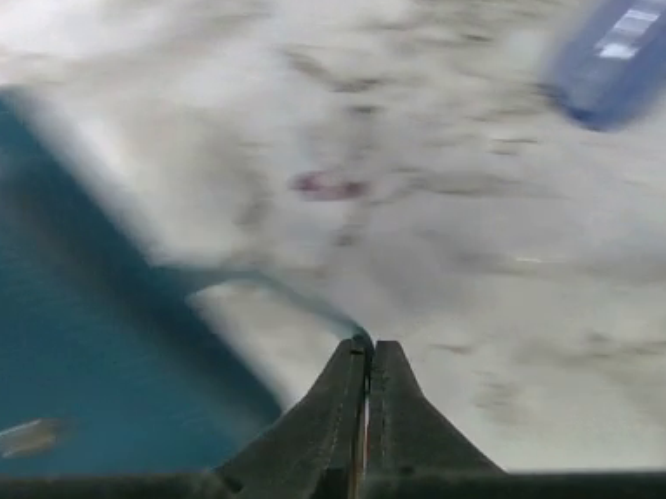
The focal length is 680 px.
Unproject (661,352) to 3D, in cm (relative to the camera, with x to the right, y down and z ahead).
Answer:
(8.1, 2.5, 16.0)

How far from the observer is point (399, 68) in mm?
174

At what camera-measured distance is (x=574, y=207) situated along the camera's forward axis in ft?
0.53

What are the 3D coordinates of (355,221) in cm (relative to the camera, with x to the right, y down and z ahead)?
(0.7, -0.8, 19.8)

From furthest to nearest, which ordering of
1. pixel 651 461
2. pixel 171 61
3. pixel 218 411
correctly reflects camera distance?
pixel 171 61
pixel 651 461
pixel 218 411

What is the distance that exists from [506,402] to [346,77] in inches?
3.98

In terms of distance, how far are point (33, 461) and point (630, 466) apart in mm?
144

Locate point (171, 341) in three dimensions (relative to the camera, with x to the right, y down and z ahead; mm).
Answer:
(-30, 17, 130)

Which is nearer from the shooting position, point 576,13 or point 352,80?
point 576,13

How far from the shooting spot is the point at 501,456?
198 millimetres

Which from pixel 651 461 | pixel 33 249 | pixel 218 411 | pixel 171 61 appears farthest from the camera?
pixel 171 61

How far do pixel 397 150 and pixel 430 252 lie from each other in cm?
3.0

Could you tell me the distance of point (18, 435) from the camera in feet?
0.41

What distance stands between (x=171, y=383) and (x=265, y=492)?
6.1 centimetres

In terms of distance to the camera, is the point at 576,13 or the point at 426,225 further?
the point at 426,225

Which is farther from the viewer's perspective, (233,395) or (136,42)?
(136,42)

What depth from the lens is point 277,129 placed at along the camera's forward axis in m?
0.20

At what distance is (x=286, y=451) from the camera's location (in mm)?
88

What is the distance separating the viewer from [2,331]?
11.5cm

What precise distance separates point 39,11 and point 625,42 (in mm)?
196

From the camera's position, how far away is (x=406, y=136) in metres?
0.18

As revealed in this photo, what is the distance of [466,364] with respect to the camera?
194mm

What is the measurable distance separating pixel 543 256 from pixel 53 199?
0.11 metres
